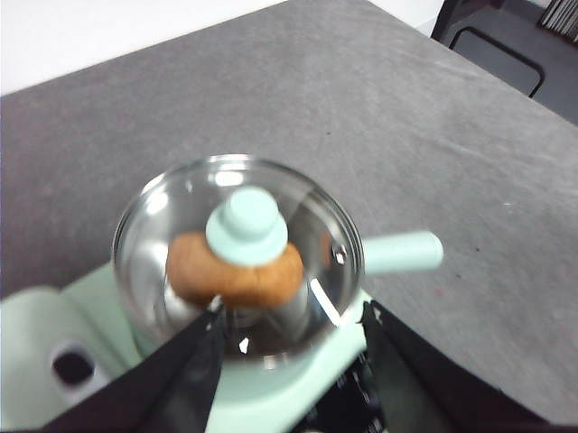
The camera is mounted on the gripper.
distance from fingertips to the lid at column 237, row 256 - 0.120 m.
